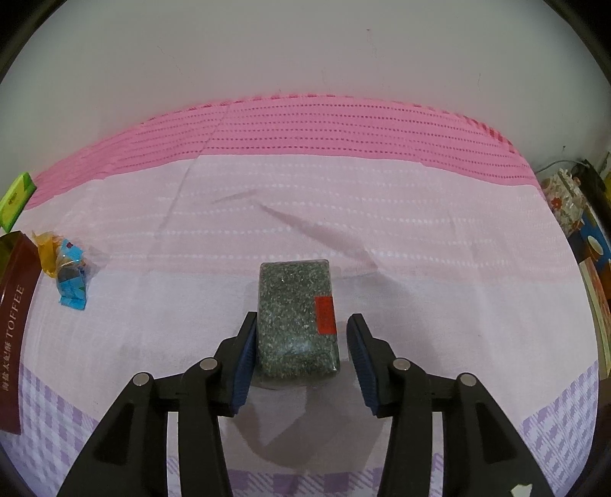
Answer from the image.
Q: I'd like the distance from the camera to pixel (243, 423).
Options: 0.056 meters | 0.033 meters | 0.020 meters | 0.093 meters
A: 0.093 meters
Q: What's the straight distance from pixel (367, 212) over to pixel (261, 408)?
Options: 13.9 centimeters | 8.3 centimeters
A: 13.9 centimeters
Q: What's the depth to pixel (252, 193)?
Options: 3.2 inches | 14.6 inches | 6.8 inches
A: 6.8 inches
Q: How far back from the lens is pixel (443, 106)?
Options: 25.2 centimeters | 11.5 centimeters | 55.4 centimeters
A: 25.2 centimeters
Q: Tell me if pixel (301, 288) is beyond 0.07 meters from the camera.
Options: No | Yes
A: Yes
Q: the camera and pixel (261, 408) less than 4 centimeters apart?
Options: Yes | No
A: No
